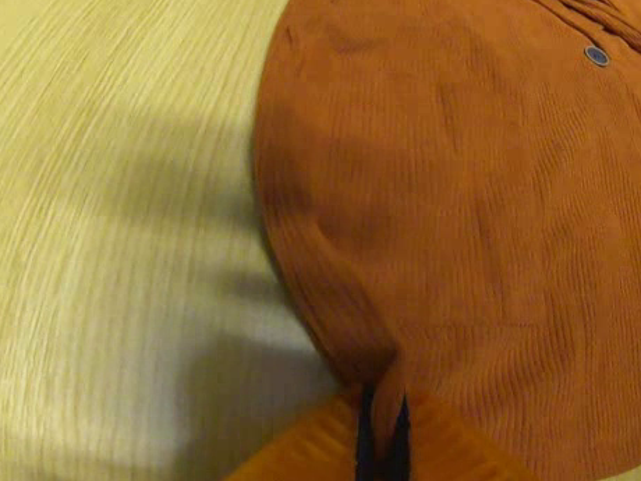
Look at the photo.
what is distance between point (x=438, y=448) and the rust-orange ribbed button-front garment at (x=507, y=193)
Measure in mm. 131 mm
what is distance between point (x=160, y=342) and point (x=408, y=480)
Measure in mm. 92 mm
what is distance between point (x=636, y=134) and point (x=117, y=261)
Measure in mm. 294 mm
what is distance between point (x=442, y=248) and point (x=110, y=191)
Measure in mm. 131 mm
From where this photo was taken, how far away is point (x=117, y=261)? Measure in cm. 14.7 cm
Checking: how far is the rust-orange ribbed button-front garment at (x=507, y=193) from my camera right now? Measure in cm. 18.5 cm
